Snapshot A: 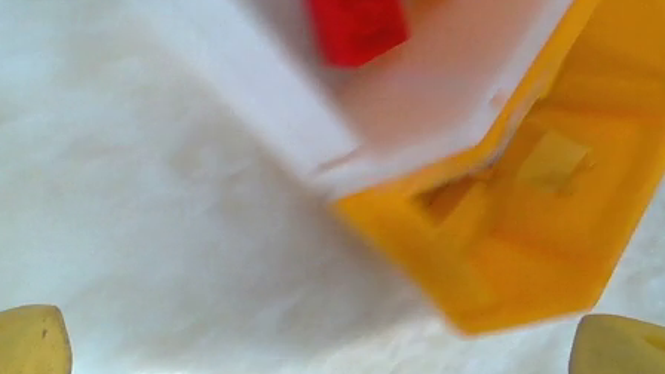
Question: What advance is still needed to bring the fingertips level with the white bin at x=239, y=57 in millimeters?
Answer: ~109 millimetres

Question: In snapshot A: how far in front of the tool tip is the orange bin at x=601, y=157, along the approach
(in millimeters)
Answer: ~191 millimetres

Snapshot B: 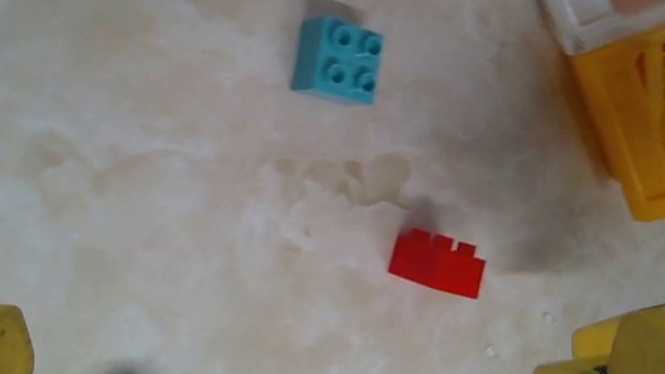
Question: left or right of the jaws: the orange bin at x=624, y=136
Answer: right

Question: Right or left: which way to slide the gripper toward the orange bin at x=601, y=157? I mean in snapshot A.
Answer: right

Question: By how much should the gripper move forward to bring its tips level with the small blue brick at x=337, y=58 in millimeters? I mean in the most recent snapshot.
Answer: ~163 millimetres

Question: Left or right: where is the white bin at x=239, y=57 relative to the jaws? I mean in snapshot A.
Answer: left

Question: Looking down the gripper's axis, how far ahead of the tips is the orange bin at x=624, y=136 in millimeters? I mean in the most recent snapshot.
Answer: ~230 millimetres

